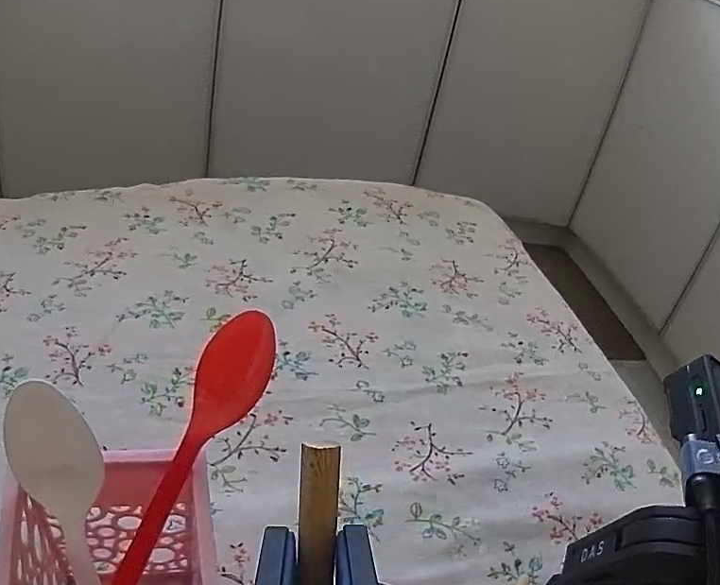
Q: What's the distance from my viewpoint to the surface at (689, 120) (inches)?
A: It's 36.9 inches away.
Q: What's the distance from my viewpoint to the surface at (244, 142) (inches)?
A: It's 40.7 inches away.
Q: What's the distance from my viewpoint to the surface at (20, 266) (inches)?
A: It's 17.3 inches away.
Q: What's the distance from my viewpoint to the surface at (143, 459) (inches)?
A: It's 7.8 inches away.
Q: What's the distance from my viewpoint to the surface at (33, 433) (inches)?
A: It's 6.8 inches away.
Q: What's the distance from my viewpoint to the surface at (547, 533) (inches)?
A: It's 13.0 inches away.
